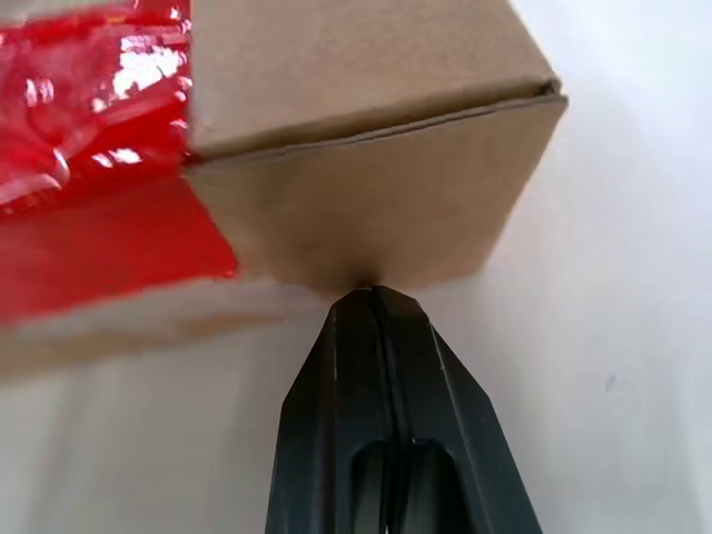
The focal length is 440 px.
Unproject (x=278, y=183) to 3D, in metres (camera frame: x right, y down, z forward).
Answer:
(-0.010, -0.012, 0.064)

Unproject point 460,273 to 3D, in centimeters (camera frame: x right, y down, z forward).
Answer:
(2.7, 0.2, 10.8)

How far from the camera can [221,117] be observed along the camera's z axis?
0.061 meters

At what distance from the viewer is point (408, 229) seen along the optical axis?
7.8cm

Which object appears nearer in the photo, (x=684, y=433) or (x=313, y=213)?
(x=313, y=213)

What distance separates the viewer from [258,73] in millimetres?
66

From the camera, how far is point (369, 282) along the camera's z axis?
0.094 meters

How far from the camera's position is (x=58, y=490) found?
103mm

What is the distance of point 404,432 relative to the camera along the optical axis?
5.7 centimetres

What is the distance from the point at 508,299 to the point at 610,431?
0.119 ft

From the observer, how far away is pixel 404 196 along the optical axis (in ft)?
0.231

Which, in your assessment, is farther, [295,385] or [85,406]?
[85,406]

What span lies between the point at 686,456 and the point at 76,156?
13.0 centimetres

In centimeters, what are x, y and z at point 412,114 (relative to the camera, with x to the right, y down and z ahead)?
(0.9, -2.1, 6.1)

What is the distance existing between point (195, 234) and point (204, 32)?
0.033 metres

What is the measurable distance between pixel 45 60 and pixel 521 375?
0.383 feet

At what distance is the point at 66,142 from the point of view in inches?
2.66

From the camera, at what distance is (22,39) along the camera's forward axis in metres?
0.082

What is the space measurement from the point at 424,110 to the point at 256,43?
30 mm

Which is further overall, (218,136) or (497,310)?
(497,310)
